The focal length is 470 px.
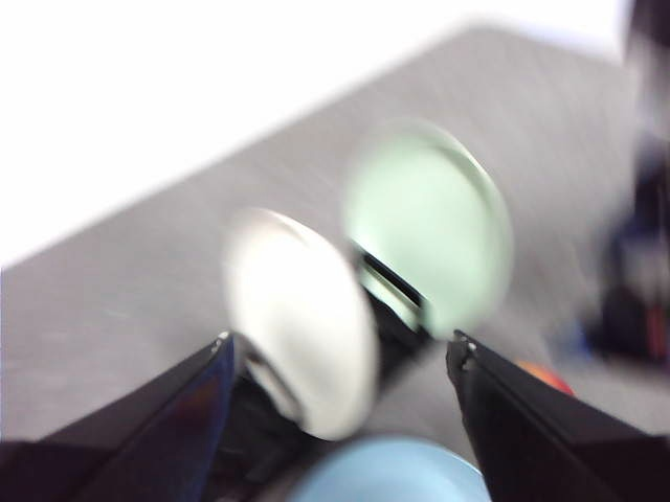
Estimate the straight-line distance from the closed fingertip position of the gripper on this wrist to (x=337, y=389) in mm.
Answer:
291

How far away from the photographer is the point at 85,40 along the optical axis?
24.19 inches

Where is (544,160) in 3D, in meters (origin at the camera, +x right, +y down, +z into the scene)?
(0.282, -0.128, 0.666)

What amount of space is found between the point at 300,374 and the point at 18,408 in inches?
13.24

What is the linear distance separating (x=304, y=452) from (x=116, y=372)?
0.246 meters

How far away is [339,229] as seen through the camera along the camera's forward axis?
64.5 cm

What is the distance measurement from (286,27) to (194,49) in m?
0.155

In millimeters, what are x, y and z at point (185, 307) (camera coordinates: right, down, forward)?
(-196, 70, 594)

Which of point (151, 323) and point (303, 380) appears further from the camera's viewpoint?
point (151, 323)

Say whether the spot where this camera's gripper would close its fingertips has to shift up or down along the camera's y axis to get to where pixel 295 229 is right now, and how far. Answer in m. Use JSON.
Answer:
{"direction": "up", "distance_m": 0.046}

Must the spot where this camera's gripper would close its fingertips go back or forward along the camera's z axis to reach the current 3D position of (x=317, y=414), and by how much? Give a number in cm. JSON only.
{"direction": "forward", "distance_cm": 29.6}

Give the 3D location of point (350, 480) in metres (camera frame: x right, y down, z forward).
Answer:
(0.006, 0.200, 0.417)

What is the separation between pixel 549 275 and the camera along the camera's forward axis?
21.19 inches

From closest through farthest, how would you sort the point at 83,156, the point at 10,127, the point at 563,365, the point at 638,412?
the point at 638,412
the point at 563,365
the point at 10,127
the point at 83,156

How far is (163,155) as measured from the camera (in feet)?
2.531

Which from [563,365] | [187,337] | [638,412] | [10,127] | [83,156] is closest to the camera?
[638,412]

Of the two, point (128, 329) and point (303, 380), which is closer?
point (303, 380)

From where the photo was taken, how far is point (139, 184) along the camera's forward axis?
775 millimetres

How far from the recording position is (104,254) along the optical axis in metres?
0.684

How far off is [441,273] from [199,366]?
392 millimetres

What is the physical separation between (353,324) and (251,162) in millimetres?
477

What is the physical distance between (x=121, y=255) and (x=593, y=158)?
2.192 feet

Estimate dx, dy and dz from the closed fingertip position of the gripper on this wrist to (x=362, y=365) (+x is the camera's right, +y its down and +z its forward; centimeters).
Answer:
(1.6, 6.4, 24.5)

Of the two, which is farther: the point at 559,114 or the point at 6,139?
the point at 559,114

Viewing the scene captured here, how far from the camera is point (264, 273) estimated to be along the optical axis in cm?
46.7

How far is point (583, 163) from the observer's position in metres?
0.650

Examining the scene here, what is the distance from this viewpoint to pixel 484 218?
43.8 centimetres
